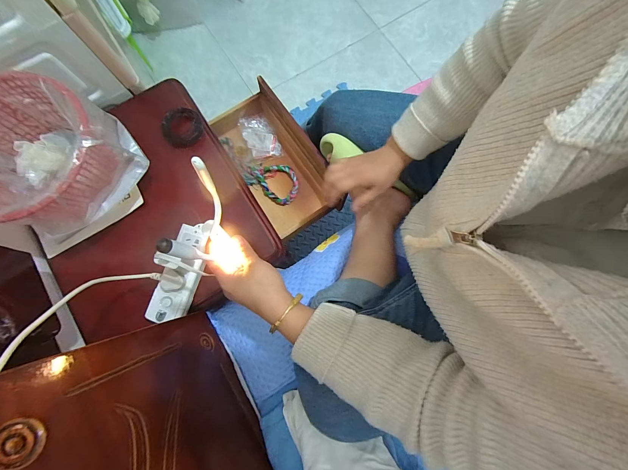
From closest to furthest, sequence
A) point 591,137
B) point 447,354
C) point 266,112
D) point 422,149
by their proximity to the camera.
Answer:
point 591,137
point 447,354
point 422,149
point 266,112

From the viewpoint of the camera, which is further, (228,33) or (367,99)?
(228,33)

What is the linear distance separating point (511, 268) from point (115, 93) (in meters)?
0.72

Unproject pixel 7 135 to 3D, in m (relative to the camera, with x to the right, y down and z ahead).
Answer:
(-0.530, -0.173, 0.486)

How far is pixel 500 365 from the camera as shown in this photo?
21.1cm

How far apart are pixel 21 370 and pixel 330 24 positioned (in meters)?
1.38

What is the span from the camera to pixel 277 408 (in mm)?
435

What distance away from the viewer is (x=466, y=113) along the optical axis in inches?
14.50

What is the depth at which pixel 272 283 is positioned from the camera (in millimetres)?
345

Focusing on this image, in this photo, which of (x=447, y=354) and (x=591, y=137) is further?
(x=447, y=354)

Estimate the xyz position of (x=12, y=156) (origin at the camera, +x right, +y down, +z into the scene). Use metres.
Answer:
(-0.533, -0.139, 0.497)

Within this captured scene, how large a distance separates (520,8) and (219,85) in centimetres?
105.3

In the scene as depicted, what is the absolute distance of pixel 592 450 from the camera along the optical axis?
0.473ft

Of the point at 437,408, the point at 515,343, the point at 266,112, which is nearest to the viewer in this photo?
the point at 515,343

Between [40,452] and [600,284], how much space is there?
0.39 metres

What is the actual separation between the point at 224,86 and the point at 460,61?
3.241 ft

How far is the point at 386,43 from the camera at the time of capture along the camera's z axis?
1.16m

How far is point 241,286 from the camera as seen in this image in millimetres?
342

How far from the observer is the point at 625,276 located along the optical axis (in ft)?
0.47

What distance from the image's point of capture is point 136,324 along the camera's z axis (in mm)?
510

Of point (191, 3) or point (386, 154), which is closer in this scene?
point (386, 154)

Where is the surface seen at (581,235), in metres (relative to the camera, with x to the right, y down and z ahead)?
(0.186, 0.001, 0.196)

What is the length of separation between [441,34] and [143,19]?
1175 millimetres
